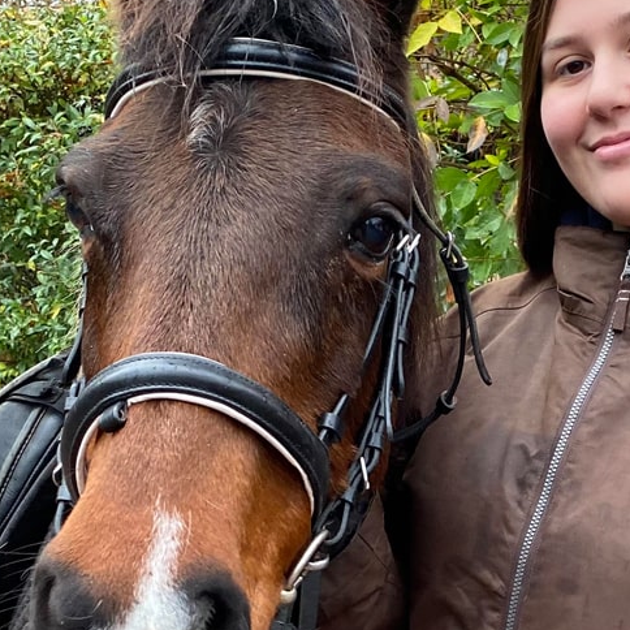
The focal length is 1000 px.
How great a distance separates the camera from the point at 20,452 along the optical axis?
2238 millimetres

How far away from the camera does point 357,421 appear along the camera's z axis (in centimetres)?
167

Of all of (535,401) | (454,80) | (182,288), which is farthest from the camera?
(454,80)

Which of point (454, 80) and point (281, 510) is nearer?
point (281, 510)

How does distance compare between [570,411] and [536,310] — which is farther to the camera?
[536,310]

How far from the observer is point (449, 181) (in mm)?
2935

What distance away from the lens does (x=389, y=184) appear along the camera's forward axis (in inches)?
63.5

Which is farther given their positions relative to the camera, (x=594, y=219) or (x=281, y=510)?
(x=594, y=219)

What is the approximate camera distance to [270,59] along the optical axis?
169 cm

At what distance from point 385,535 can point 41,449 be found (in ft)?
2.73

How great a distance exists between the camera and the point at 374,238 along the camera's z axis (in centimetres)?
163

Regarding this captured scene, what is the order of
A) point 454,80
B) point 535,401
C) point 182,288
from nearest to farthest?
point 182,288 → point 535,401 → point 454,80

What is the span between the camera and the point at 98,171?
163 cm

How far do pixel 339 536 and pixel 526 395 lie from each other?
1.44ft

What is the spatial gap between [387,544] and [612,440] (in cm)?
46

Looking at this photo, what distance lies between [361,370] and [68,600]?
1.94 feet

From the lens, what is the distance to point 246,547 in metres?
1.38

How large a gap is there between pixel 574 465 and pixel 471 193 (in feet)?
4.52

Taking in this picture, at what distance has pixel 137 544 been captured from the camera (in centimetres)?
125

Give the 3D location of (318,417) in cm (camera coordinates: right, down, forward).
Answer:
(1, 16, 156)

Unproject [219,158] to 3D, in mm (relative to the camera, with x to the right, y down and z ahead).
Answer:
(-148, -244, 1557)

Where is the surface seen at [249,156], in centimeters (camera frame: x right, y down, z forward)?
(-10, -25, 156)

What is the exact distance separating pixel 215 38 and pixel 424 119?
1.56 m
